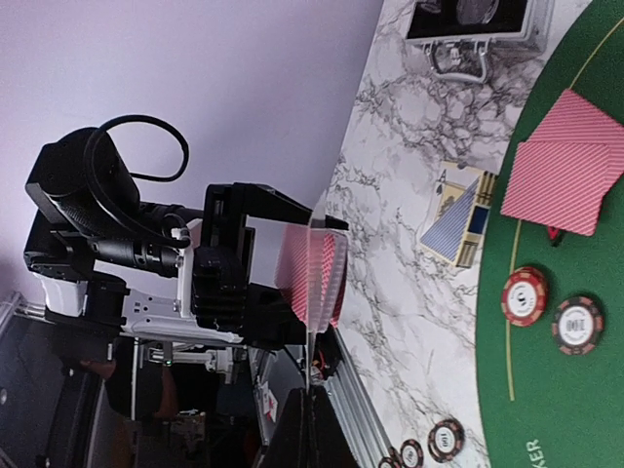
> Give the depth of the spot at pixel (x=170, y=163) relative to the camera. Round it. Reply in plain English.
Looks like 62 cm.
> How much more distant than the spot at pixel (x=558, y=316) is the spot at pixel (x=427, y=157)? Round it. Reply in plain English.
19 cm.
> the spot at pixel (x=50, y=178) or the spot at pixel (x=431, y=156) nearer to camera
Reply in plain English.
The spot at pixel (x=50, y=178) is in front.
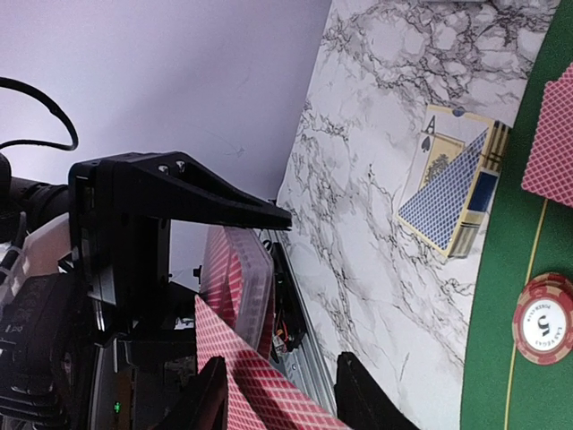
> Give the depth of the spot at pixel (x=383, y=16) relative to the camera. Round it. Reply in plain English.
Looks like 28 cm.
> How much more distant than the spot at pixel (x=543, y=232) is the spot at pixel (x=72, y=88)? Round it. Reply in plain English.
31 cm.
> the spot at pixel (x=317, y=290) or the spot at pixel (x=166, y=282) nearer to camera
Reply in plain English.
The spot at pixel (x=166, y=282) is in front.
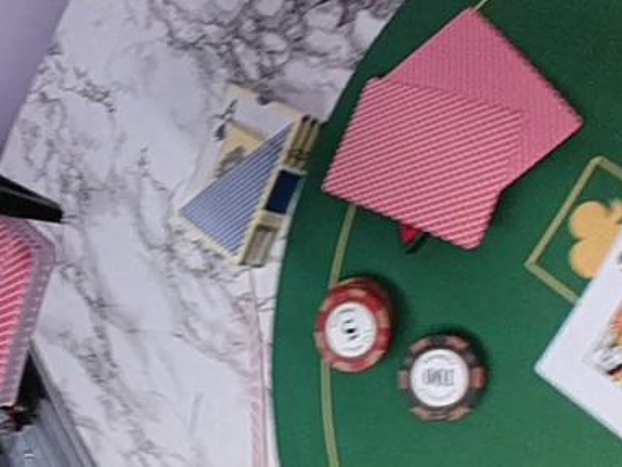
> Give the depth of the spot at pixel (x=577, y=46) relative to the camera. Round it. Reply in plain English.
Looks like 23 cm.
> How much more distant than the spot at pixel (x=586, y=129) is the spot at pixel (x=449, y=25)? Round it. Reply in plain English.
4 cm.
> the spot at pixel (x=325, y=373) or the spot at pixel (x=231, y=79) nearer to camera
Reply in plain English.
The spot at pixel (x=325, y=373) is in front.
